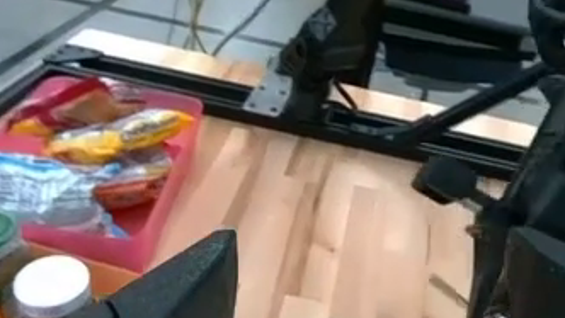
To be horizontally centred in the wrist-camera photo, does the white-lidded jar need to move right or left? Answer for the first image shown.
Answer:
Right
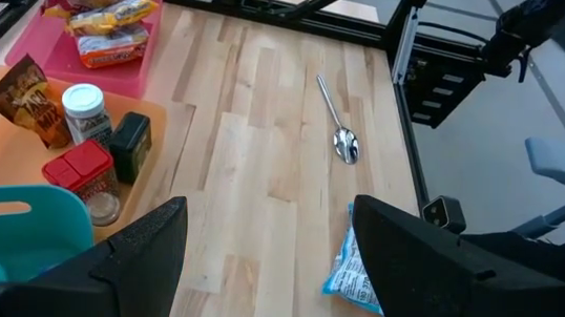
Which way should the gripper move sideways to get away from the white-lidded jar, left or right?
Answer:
Right
